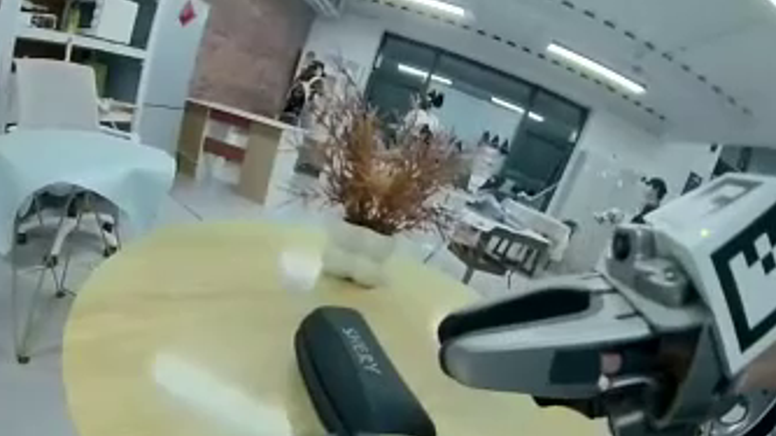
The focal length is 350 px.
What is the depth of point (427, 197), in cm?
43.2
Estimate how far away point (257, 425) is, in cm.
23.2
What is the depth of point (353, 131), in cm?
39.0
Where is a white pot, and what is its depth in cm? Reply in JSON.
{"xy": [355, 252], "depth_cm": 46.1}
